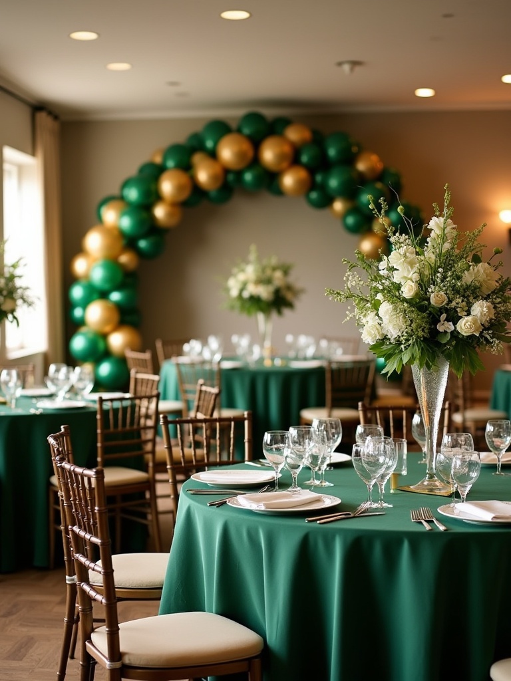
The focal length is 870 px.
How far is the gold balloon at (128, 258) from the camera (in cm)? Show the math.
Edges: (121, 252), (137, 268)
Actual span ≈ 23.1 cm
Apparent span = sqrt((137 - 121)^2 + (268 - 252)^2) = 23 px
Depth = focal length * actual span / apparent span = 870 * 23.1 / 23 = 873.8 cm
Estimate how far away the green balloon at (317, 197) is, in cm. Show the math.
Edges: (305, 198), (331, 198)
Actual span ≈ 26.3 cm
Apparent span = 331 - 305 = 26 px
Depth = focal length * actual span / apparent span = 870 * 26.3 / 26 = 880.0 cm
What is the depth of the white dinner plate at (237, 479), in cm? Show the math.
Edges: (190, 478), (275, 478)
Actual span ≈ 29.2 cm
Apparent span = 275 - 190 = 85 px
Depth = focal length * actual span / apparent span = 870 * 29.2 / 85 = 298.9 cm
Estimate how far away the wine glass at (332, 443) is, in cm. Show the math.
Edges: (325, 418), (332, 486)
Actual span ≈ 24.1 cm
Apparent span = sqrt((332 - 325)^2 + (486 - 418)^2) = 68 px
Depth = focal length * actual span / apparent span = 870 * 24.1 / 68 = 308.3 cm
